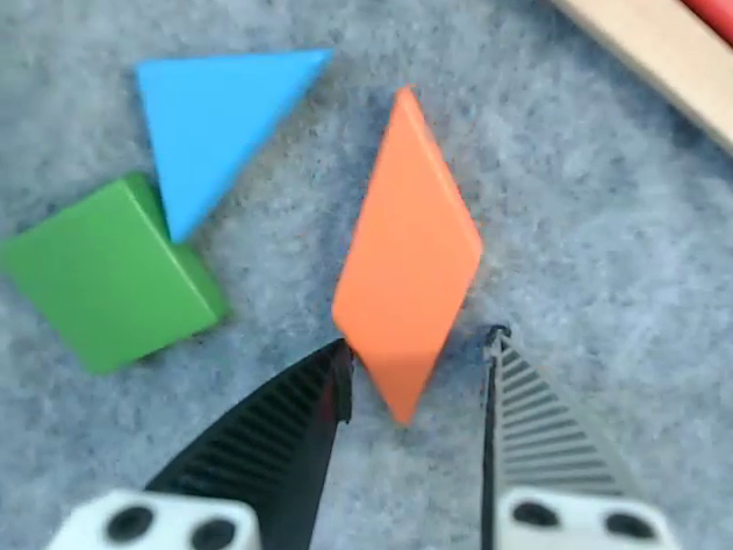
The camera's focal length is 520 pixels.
Query: What's the distance from my viewpoint to the orange parallelogram at x=407, y=256?
A: 19.7 cm
B: 36.7 cm
C: 10.5 cm
D: 68.6 cm
Result: C: 10.5 cm
Query: How far off is the table at x=612, y=297 from whoever took this picture?
A: 3.1 cm
B: 6.0 cm
C: 22.4 cm
D: 11.6 cm
Result: D: 11.6 cm
Query: Nearer to camera: pixel x=15, y=358, or pixel x=112, y=66?
A: pixel x=112, y=66
B: pixel x=15, y=358
Result: A: pixel x=112, y=66
